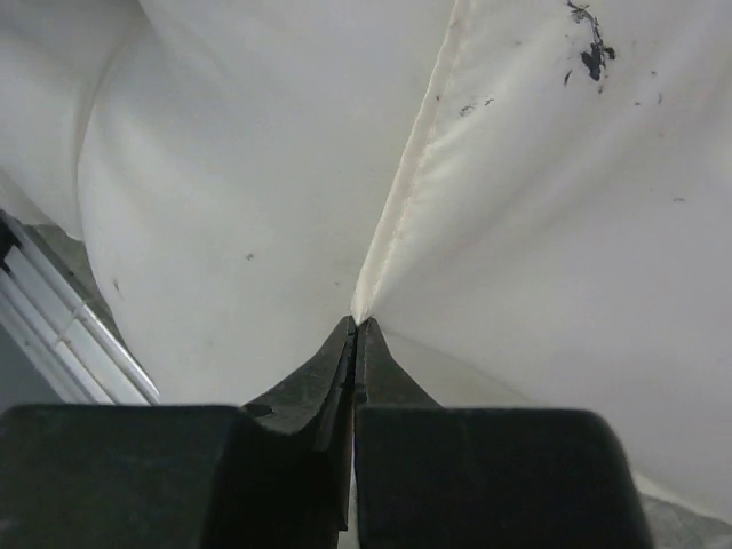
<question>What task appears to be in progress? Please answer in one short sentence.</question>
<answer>The gripper appears to be handling a piece of white fabric.</answer>
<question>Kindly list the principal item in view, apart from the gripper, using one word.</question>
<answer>Fabric</answer>
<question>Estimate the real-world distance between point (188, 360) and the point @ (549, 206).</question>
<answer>16.2 cm</answer>
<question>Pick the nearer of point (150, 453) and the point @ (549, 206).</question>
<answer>point (150, 453)</answer>
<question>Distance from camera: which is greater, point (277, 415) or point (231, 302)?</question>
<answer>point (231, 302)</answer>
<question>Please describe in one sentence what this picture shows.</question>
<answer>A dark two-jawed gripper is holding the seamed edge of a white fabric item marked with dark stains, with a pale, ridged object partly visible at the left.</answer>
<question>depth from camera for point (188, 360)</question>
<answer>19.4 cm</answer>
